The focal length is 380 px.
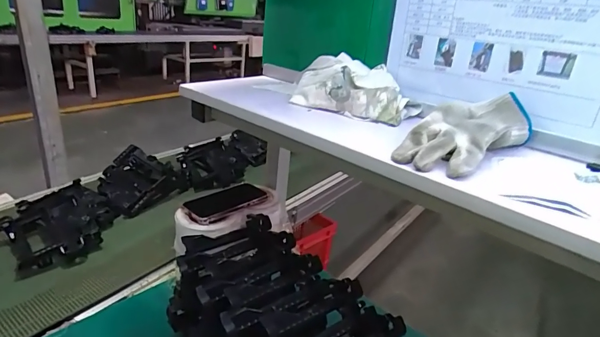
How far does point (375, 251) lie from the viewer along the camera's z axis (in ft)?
6.147

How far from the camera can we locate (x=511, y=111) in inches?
18.11

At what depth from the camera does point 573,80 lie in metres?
0.438

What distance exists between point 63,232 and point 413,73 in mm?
783

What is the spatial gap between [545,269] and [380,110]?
1.996 m

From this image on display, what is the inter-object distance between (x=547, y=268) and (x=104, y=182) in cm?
212.2

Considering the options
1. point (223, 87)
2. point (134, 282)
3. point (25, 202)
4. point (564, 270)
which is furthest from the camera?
point (564, 270)

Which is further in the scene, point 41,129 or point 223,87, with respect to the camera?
point 41,129

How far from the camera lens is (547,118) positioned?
469 mm

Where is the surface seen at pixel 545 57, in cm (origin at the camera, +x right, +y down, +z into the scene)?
(28.8, -13.1, 45.0)

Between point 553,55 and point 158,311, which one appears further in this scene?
point 158,311

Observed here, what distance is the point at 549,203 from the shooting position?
13.01 inches

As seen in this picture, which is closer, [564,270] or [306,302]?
[306,302]

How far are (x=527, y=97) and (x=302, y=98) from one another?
29.5 cm

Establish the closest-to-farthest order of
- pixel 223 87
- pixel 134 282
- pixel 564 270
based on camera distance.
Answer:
pixel 223 87 < pixel 134 282 < pixel 564 270

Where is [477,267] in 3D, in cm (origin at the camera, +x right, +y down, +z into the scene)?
(100.9, 56.5, 217.5)

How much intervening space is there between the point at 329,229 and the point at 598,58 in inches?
50.38

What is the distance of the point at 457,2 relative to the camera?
504 mm

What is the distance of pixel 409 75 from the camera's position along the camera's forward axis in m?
0.580

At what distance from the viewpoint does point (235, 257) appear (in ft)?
2.078

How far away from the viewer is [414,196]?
0.407 metres

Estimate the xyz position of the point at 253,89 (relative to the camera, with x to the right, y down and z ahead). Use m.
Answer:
(-0.080, -0.136, 0.657)

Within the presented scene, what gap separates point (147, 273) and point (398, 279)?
182.0cm
